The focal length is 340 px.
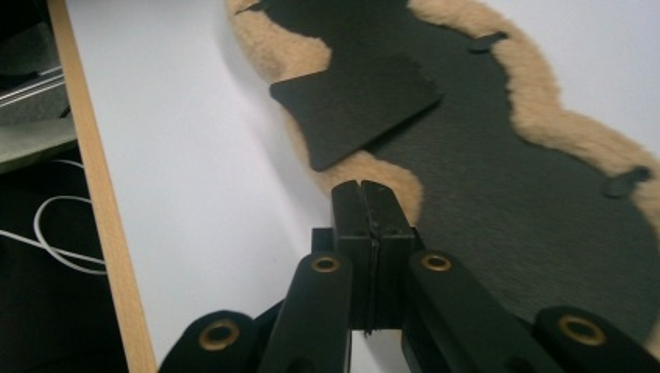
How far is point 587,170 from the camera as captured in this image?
0.14m

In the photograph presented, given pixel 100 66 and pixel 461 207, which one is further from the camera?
pixel 100 66

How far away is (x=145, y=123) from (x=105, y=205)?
51mm

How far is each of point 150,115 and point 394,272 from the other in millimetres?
175

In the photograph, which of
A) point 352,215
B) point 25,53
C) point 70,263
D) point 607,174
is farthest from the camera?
point 25,53

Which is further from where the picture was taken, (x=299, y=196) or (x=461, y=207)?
(x=299, y=196)

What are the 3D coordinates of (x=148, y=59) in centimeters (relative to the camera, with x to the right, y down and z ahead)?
(-11.3, -7.9, 21.1)

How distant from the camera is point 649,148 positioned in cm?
17.6

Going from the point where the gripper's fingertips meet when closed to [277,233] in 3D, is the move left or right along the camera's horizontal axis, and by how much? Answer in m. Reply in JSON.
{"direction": "left", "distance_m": 0.034}

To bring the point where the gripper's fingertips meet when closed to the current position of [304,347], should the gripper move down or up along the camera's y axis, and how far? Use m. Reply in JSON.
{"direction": "down", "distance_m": 0.018}

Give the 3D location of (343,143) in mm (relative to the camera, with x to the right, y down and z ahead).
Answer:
(6, -18, 146)

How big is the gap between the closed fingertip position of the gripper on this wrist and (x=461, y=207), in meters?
0.05

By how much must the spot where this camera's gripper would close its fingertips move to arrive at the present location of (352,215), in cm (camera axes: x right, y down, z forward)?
(-0.3, 0.1, -2.4)

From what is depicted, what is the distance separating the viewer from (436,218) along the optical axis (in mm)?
135

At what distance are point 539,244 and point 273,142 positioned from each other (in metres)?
0.13

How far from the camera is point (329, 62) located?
172 mm

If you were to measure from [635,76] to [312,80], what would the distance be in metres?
0.19

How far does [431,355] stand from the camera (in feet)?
0.21

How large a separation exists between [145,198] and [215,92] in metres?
0.07

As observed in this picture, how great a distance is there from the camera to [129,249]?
16.4 centimetres

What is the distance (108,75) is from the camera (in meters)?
0.21

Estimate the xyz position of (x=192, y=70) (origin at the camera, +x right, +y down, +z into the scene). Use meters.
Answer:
(-0.084, -0.071, 0.206)

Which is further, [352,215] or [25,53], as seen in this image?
[25,53]

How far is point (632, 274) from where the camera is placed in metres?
0.12

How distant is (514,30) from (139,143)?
206 millimetres

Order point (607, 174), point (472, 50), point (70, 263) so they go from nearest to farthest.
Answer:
point (607, 174)
point (472, 50)
point (70, 263)

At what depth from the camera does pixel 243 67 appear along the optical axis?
8.09 inches
